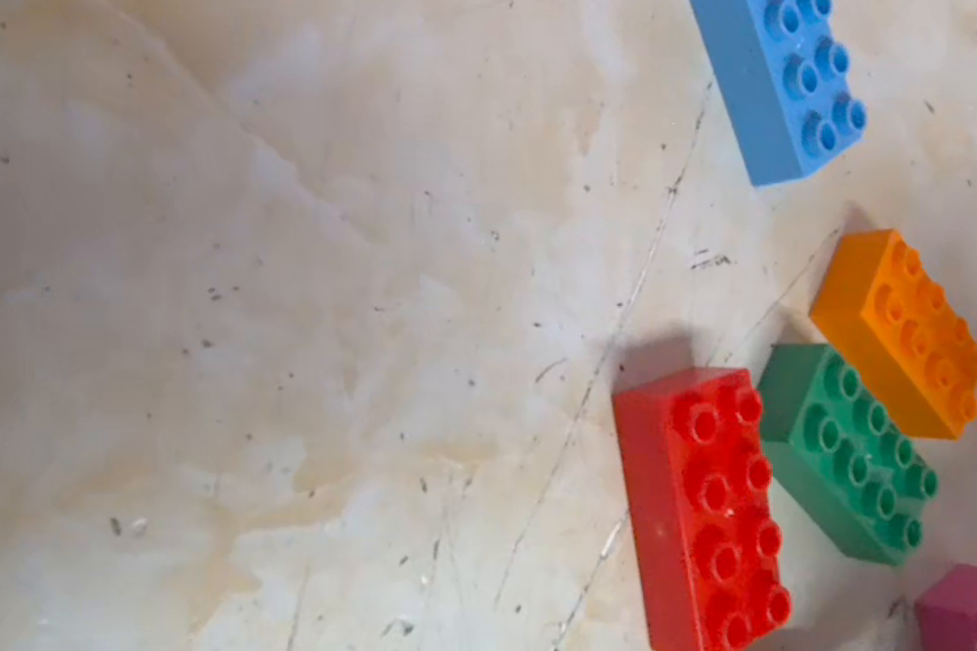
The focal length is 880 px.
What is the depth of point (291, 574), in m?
0.17
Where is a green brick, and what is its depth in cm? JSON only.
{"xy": [848, 452], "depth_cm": 24.4}
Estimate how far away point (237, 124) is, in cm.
17.1
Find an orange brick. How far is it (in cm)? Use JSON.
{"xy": [901, 333], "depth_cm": 26.6}
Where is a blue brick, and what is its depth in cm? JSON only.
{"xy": [774, 55], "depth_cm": 24.1}
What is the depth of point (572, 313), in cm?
21.8
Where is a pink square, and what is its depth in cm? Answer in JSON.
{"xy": [976, 634], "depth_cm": 28.5}
